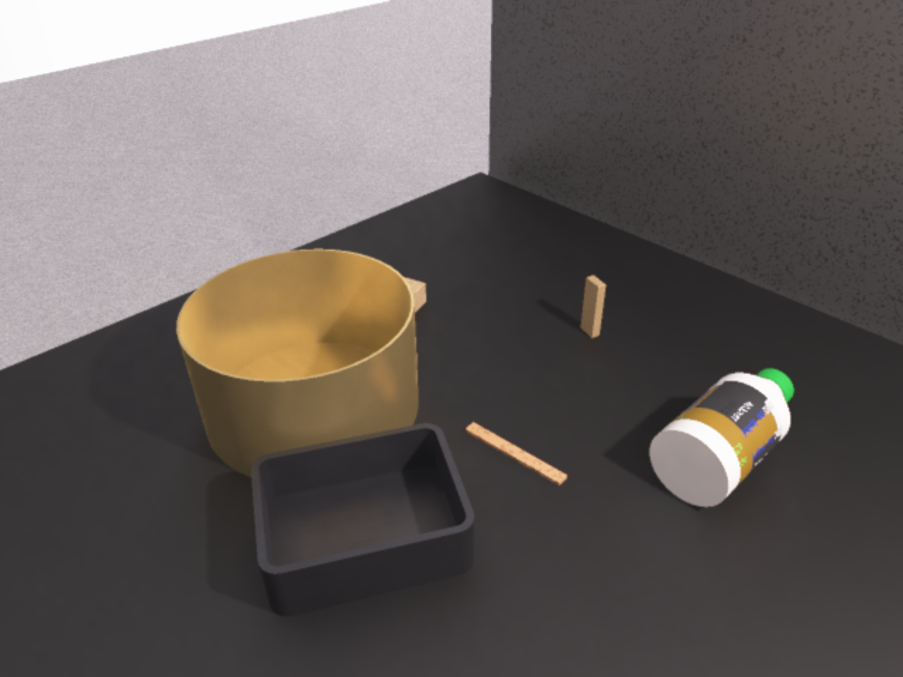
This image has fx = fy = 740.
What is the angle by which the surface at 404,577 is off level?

Around 90°

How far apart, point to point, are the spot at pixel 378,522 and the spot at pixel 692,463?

Around 9 inches

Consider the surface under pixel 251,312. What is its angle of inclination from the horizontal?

Around 90°

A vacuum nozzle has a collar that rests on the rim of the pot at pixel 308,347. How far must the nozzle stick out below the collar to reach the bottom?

Around 4 inches

